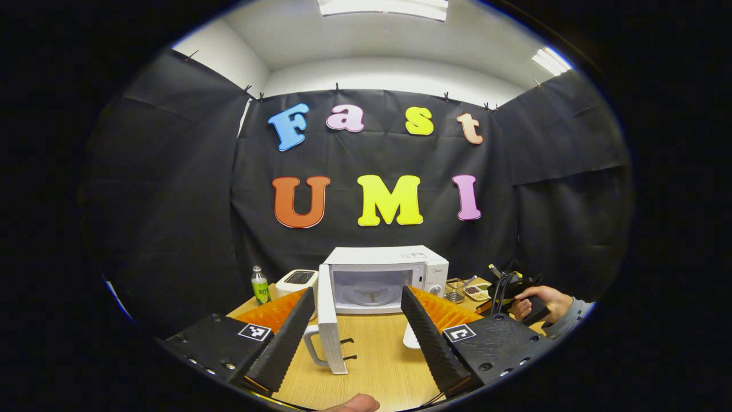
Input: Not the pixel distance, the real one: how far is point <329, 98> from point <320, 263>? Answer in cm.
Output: 115.9 cm.
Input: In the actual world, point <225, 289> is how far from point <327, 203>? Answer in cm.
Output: 82.4 cm.
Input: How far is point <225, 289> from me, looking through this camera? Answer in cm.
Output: 68.9 cm.
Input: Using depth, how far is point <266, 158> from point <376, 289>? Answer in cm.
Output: 97.7 cm.
